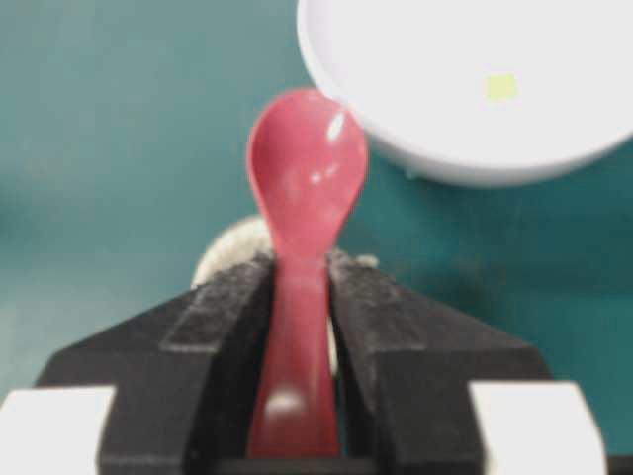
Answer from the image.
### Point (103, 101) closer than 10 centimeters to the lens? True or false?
false

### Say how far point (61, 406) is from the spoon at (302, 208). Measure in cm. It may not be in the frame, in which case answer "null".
12.4

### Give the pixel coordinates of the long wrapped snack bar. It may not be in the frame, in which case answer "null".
null

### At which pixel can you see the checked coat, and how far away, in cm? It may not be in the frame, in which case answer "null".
null

